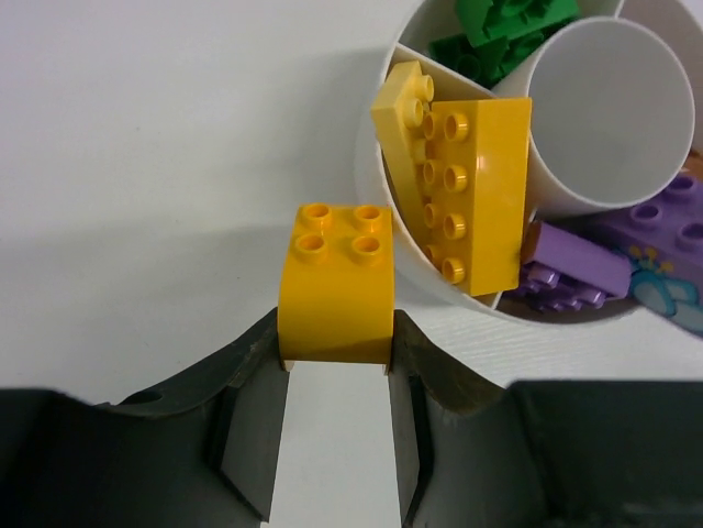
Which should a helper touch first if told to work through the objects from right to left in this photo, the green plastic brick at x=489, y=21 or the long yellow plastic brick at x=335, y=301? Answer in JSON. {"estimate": "the green plastic brick"}
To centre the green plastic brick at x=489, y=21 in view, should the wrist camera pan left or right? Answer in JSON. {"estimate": "right"}
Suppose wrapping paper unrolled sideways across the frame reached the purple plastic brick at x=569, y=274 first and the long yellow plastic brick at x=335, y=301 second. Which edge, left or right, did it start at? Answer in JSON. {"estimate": "right"}
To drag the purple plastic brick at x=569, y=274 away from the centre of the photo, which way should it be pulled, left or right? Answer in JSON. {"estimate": "right"}
